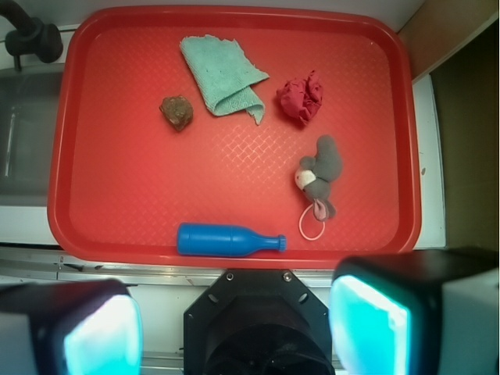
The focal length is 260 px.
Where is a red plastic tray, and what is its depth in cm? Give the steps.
Location: (156, 203)
Endpoints: (56, 131), (416, 143)
Size in pixels = sqrt((416 - 56)^2 + (143 - 131)^2) = 360 px
Physical size: about 39.2 cm
Depth = focal length * physical size / size in pixels = 260 * 39.2 / 360 = 28.3 cm
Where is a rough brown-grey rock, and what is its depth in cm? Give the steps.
Location: (176, 112)
Endpoints: (166, 98), (189, 123)
Size in pixels = sqrt((189 - 166)^2 + (123 - 98)^2) = 34 px
Physical size: about 3.4 cm
Depth = focal length * physical size / size in pixels = 260 * 3.4 / 34 = 26.0 cm
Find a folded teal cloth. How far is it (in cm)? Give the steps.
Location: (223, 76)
Endpoints: (214, 115), (230, 40)
Size in pixels = sqrt((230 - 214)^2 + (115 - 40)^2) = 77 px
Physical size: about 8.6 cm
Depth = focal length * physical size / size in pixels = 260 * 8.6 / 77 = 29.0 cm
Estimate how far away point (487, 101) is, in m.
0.228
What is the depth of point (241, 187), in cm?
27.6
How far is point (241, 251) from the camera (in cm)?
25.1
